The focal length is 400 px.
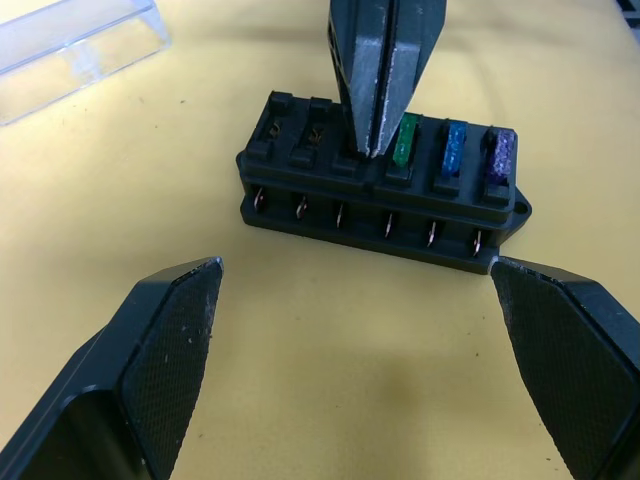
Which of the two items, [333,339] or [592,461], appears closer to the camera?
[592,461]

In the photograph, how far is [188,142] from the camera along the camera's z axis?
175mm

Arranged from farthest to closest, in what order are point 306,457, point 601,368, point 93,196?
point 93,196 > point 306,457 > point 601,368

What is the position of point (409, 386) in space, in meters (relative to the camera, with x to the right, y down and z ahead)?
(0.027, 0.044, 0.119)

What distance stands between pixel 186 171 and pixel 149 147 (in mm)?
24

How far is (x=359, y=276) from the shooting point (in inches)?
5.58

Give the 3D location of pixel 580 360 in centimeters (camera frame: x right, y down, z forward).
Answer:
(4.5, 2.1, 6.7)

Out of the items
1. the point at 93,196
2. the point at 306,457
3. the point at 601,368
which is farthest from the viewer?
the point at 93,196

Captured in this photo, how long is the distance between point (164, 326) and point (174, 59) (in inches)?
7.08

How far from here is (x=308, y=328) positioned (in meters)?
0.131

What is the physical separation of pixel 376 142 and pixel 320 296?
5.5cm

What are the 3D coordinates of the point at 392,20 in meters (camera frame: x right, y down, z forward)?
(0.021, -0.064, 0.114)

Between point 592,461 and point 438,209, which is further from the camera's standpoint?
point 438,209

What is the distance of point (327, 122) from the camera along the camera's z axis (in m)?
0.141

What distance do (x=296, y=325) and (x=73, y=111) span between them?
153 mm

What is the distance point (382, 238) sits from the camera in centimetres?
14.0

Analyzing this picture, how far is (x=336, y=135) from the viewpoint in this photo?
0.451ft

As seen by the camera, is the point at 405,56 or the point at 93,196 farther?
the point at 93,196

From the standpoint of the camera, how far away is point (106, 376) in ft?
0.185

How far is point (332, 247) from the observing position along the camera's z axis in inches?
5.85

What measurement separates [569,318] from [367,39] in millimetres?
87

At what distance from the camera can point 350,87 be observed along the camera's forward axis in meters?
0.116

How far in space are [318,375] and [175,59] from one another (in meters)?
0.174
